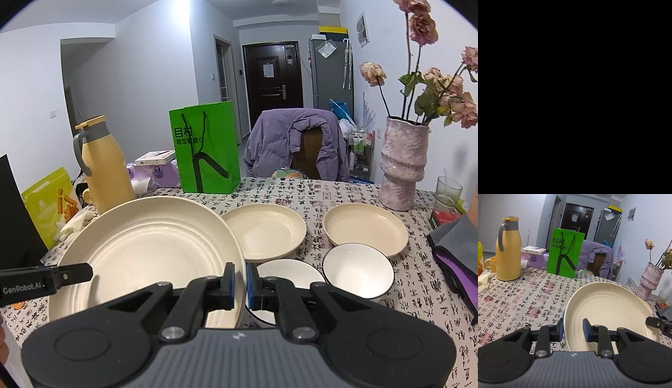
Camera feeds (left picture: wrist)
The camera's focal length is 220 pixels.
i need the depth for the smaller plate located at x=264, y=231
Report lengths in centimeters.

49.7 centimeters

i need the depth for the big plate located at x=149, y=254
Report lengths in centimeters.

19.4 centimeters

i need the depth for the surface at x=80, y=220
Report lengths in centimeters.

58.2 centimeters

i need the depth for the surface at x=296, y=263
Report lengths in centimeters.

32.3 centimeters

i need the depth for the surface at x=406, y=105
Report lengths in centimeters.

94.8 centimeters

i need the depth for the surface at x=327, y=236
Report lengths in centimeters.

42.8 centimeters

